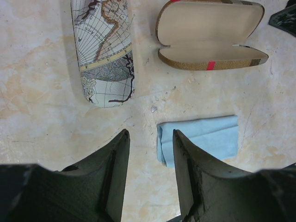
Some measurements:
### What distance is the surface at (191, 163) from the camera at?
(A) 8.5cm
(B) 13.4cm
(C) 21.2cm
(A)

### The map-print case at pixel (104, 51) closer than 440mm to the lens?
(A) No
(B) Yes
(B)

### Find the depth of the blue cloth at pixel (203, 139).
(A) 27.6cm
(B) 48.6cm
(A)

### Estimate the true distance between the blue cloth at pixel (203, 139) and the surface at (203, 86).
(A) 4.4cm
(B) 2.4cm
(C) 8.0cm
(C)

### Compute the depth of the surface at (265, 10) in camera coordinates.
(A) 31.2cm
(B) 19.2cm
(A)

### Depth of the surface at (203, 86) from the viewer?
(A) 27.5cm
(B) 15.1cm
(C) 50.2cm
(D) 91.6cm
(A)

